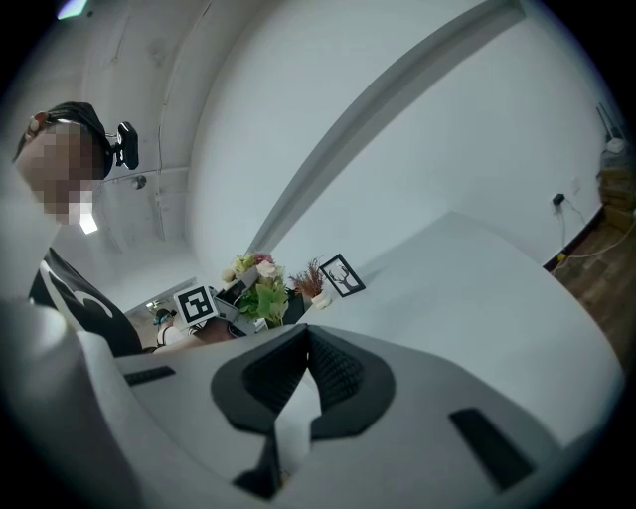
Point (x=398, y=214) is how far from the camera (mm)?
about 752 mm

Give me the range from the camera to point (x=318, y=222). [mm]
about 1042 mm

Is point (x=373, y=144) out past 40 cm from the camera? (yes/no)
yes

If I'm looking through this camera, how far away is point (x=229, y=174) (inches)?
about 45 in

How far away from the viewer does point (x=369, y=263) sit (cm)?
about 92 cm

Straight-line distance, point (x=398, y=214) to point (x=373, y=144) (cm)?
about 41 cm

